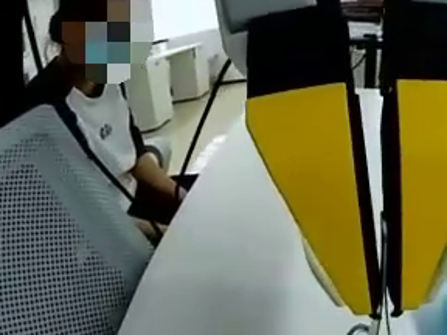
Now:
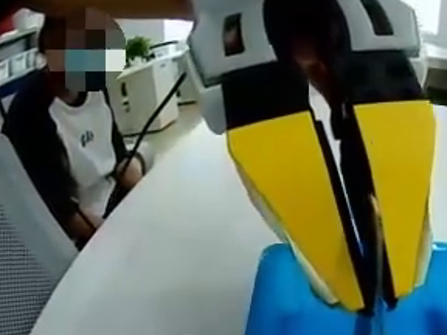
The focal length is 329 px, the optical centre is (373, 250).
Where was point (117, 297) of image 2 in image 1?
[239, 291]
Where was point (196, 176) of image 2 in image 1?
hidden
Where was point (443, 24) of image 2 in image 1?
hidden
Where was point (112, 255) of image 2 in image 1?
[208, 245]
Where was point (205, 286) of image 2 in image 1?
hidden
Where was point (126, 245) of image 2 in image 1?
[223, 234]
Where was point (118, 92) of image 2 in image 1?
hidden
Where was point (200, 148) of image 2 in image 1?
hidden
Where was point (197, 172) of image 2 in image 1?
hidden
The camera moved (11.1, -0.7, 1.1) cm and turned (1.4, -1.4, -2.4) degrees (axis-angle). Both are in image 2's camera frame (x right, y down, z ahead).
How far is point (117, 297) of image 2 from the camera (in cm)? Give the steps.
Match in image 1: (239, 291)
Lens distortion: too large to triangulate
Estimated depth ≈ 19.4 cm
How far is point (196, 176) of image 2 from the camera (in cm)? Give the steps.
Match in image 1: hidden, so can't triangulate
Estimated depth ≈ 34.4 cm
